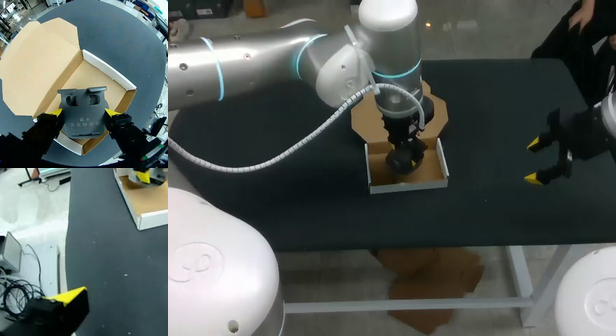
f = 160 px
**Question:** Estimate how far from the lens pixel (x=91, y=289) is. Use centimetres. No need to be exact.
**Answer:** 26 cm

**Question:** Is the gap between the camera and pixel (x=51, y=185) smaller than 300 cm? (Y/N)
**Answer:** Y

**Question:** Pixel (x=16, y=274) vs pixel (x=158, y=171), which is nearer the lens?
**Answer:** pixel (x=158, y=171)

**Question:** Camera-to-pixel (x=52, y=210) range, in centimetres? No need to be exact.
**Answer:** 152 cm

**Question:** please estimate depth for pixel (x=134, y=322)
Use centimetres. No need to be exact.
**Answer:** 22 cm

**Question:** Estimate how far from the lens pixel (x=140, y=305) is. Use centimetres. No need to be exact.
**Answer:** 23 cm

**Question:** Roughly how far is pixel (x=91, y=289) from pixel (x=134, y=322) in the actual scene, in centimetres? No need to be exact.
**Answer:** 9 cm

